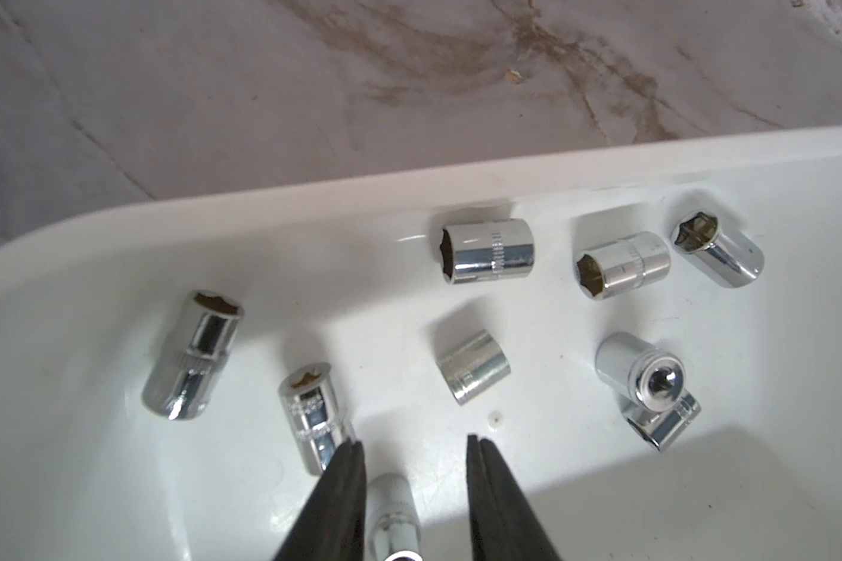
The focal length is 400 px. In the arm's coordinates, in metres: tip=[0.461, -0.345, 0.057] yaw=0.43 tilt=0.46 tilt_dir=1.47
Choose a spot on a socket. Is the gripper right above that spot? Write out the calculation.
Socket: pixel (394, 517)
Going straight down, the gripper lands at: (395, 397)
Error right in the picture: about -0.001 m
Error up in the picture: about -0.031 m
Picture right, in the arm's axes = (cos(yaw), sin(yaw)) = (cos(0.43), sin(0.43)) = (0.909, 0.417)
Picture up, in the arm's axes = (-sin(yaw), cos(yaw)) = (-0.417, 0.909)
Move = error right * picture right + error up * picture up = -0.001 * (0.909, 0.417) + (-0.031) * (-0.417, 0.909) = (0.012, -0.029) m
Target = tip + move = (0.461, -0.345) + (0.012, -0.029) = (0.473, -0.374) m
Distance to move = sqrt(0.012^2 + (-0.029)^2) = 0.031 m
Lined up (within 0.02 m)? 0.031 >= 0.02, so no
